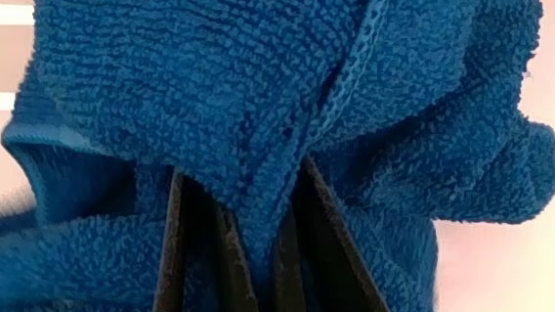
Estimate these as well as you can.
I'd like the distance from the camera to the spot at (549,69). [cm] roughly 26.4 cm
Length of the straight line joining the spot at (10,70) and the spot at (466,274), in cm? roughly 20.0 cm
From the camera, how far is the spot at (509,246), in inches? roughly 10.3 in
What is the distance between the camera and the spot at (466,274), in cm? roughly 26.0 cm
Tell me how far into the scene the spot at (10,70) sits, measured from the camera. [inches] roughly 9.6 in
